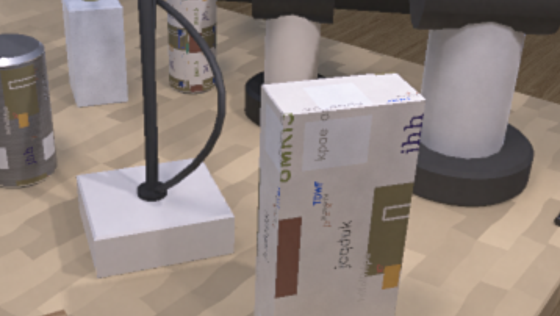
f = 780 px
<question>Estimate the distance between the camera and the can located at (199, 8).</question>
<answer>It's roughly 81.5 centimetres from the lens.</answer>
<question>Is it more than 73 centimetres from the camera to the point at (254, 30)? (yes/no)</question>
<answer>yes</answer>
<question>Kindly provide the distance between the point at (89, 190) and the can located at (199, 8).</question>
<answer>Best guess: 27.8 centimetres.</answer>
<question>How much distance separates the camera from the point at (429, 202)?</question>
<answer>Depth: 69.1 centimetres.</answer>
